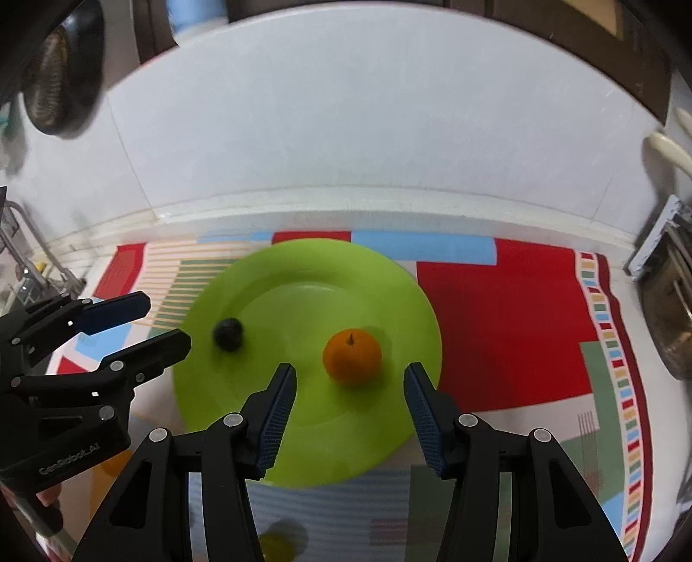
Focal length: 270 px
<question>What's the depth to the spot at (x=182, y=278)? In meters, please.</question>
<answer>Around 0.268 m.</answer>
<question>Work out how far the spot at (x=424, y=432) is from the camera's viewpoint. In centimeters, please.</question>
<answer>Around 8.5 cm.</answer>
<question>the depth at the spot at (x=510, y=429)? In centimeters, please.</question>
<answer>Around 15.9 cm.</answer>
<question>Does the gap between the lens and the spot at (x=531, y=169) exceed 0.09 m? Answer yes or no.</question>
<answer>Yes.</answer>
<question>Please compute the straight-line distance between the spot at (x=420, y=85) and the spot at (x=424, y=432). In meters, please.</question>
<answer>Around 0.239 m.</answer>
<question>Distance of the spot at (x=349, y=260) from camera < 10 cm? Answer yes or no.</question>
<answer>No.</answer>
